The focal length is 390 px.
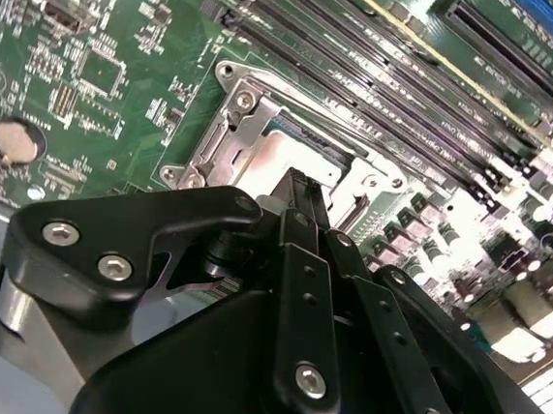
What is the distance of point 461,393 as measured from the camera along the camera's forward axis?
92 mm

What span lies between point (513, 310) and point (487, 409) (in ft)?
0.489

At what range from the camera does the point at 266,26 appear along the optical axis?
0.150 metres

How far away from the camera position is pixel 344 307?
10.3 cm

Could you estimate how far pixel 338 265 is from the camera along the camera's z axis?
113 mm

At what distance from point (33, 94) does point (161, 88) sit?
57mm

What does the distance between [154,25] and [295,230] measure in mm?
103

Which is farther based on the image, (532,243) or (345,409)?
(532,243)

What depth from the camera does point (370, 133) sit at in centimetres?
17.3

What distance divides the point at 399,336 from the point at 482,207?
131mm

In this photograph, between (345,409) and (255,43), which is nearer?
(345,409)

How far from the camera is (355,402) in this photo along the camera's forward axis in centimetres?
7.3

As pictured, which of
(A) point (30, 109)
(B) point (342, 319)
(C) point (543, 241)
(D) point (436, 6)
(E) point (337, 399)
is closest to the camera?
(E) point (337, 399)

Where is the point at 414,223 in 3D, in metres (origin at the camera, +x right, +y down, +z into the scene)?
(0.067, 0.008, 0.189)

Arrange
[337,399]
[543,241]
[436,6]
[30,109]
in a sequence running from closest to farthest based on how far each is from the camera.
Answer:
[337,399]
[436,6]
[30,109]
[543,241]

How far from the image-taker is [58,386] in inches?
2.64

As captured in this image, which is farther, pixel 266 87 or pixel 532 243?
pixel 532 243

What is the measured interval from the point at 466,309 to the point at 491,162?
94 mm

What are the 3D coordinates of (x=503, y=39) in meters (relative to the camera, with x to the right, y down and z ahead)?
(0.087, -0.064, 0.147)

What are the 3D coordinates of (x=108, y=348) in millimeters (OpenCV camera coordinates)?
(-30, 26, 69)

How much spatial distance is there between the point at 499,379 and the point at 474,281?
5.34 inches

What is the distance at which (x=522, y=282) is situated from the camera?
0.209 metres

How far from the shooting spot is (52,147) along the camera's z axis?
0.178 m
